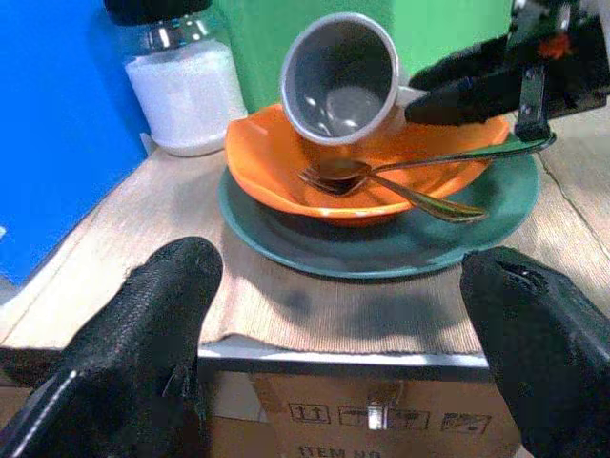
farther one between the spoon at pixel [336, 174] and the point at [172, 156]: point at [172, 156]
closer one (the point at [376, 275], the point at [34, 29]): point at [376, 275]
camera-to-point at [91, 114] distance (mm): 354
